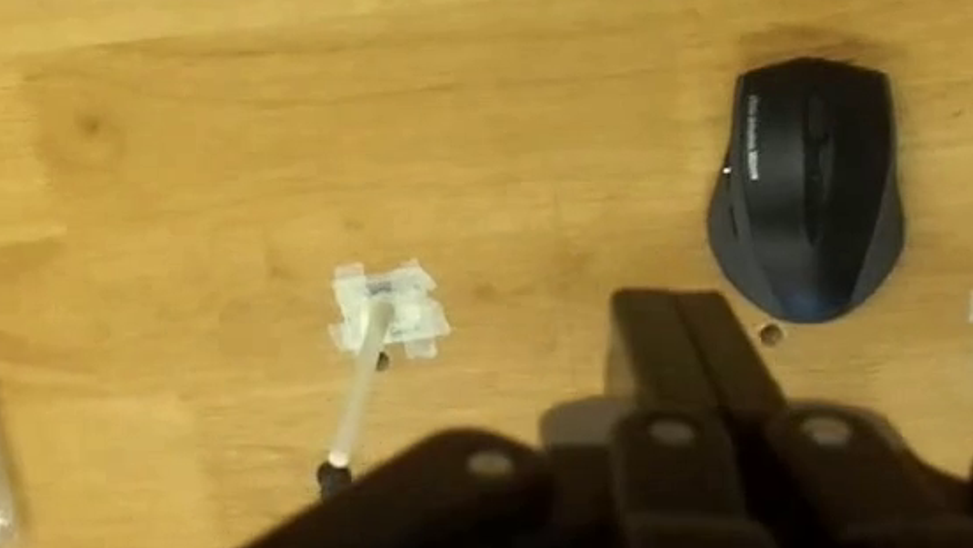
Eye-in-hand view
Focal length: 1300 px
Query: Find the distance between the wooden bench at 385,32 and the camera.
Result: Roughly 49.6 centimetres.
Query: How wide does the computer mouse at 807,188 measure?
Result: Roughly 6.9 centimetres.
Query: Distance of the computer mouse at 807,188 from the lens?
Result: Roughly 48.3 centimetres.
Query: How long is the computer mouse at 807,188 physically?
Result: Roughly 10.5 centimetres.
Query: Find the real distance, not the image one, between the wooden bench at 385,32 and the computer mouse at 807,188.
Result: Roughly 16.9 centimetres.
